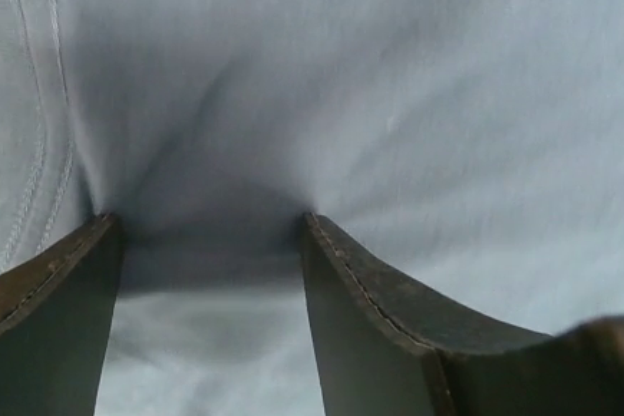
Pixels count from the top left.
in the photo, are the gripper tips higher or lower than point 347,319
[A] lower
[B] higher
B
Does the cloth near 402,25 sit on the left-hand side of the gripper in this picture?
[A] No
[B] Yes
A
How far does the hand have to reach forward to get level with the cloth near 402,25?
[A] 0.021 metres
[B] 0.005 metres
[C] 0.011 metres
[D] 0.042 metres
A
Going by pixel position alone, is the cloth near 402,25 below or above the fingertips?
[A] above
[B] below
A
